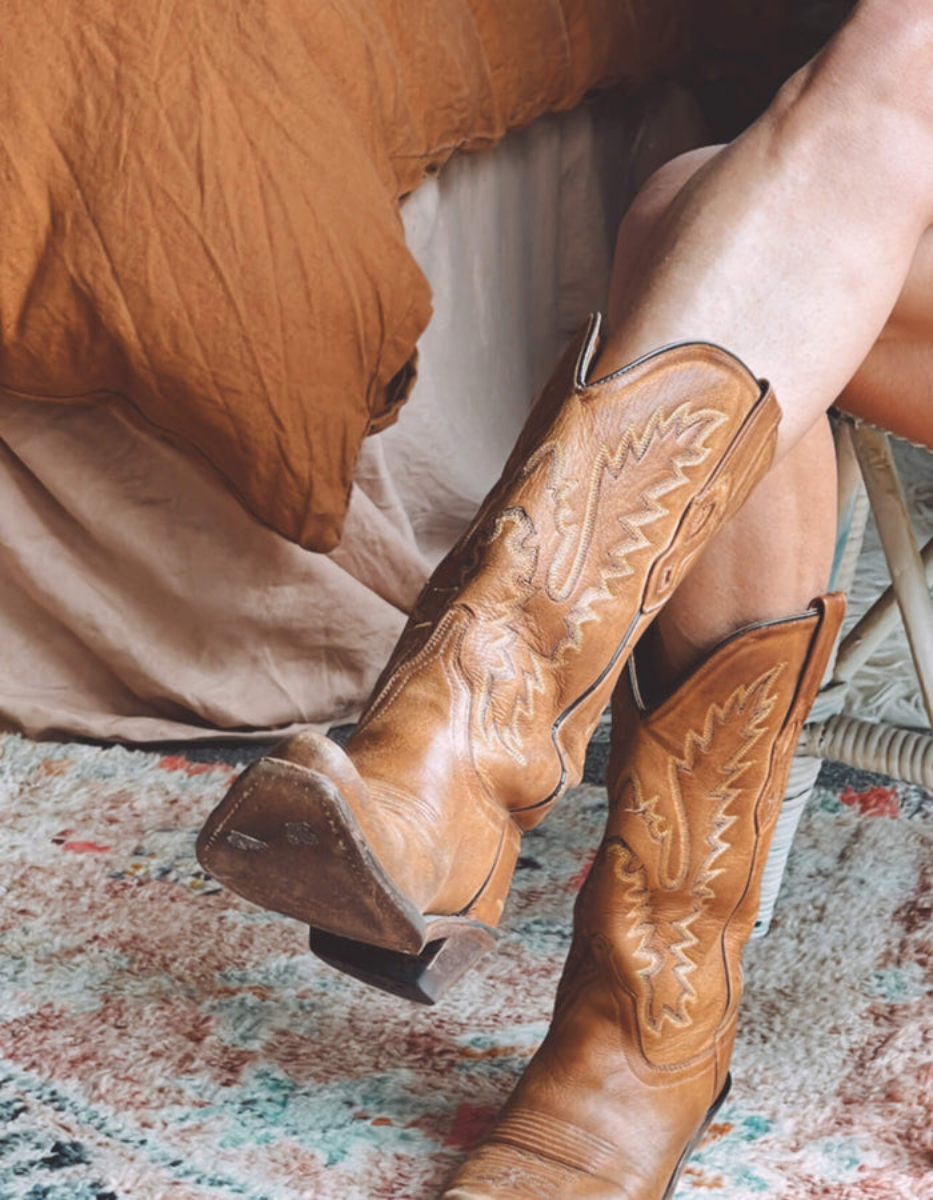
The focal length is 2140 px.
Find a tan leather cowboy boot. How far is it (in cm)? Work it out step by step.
Location: (497, 670)
Endpoints: (316, 947), (716, 350)
Size in pixels = √((716 - 316)² + (947 - 350)²) = 719 px
True size ≈ 38.0 cm
Distance = focal length × true size / size in pixels = 2140 × 38.0 / 719 = 113.1 cm
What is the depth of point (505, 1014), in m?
1.474
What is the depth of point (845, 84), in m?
1.197
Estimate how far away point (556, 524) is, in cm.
113.5
